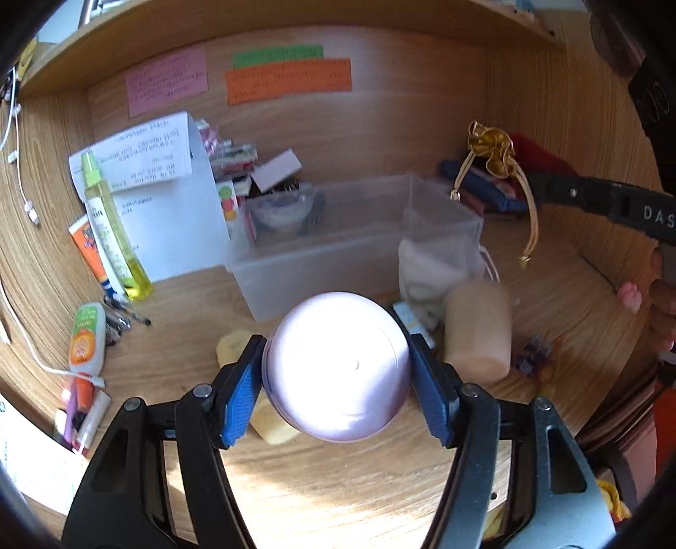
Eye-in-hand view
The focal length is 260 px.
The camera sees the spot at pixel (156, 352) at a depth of 22.3 cm.
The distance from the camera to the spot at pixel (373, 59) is 34.2 cm.
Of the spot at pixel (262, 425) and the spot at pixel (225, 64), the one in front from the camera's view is the spot at pixel (262, 425).
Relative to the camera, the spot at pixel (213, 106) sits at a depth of 31.9 cm.
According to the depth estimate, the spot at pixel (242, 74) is 30.1 cm from the camera.
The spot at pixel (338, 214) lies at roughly 38.3 cm from the camera.
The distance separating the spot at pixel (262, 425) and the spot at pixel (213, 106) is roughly 43.5 cm.
